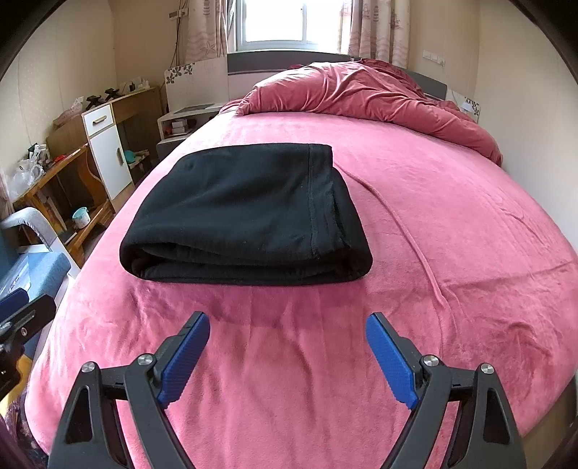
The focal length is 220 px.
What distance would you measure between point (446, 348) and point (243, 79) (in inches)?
73.73

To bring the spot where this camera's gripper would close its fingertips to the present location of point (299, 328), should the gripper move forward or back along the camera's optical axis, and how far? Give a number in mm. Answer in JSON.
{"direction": "forward", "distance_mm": 94}

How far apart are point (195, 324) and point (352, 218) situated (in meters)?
0.204

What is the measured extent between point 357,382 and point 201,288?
20.3 cm

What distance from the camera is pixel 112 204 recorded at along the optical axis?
111.0cm

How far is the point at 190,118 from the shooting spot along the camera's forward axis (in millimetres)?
1425

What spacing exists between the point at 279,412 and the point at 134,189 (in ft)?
5.816

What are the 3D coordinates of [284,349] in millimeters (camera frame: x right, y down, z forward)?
(-2, 98, 209)

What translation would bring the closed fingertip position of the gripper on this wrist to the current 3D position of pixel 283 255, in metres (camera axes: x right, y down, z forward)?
(-0.004, -0.033, 0.080)

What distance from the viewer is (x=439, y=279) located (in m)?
0.250

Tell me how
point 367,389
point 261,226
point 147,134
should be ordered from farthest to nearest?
1. point 147,134
2. point 261,226
3. point 367,389

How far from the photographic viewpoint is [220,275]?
0.793ft

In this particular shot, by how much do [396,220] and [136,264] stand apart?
15.02 inches

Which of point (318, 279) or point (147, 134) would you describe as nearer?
point (318, 279)

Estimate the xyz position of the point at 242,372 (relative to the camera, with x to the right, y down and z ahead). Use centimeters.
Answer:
(-4.3, 11.8, 19.0)

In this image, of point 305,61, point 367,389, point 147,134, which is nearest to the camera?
point 367,389

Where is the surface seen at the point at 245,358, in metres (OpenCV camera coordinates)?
(-0.041, 0.107, 0.200)

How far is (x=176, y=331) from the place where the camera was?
0.211 m

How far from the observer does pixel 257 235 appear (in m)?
0.221

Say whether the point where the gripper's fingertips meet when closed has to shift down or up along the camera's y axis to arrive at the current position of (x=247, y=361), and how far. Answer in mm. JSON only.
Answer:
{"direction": "down", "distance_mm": 72}

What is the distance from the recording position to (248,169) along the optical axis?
0.294 meters

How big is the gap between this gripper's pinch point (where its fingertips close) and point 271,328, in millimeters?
106

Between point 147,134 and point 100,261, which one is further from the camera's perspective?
point 147,134

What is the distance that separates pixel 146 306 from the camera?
230 millimetres

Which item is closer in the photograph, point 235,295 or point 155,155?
point 235,295

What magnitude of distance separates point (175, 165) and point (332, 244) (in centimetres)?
30.2

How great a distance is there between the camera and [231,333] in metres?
0.219
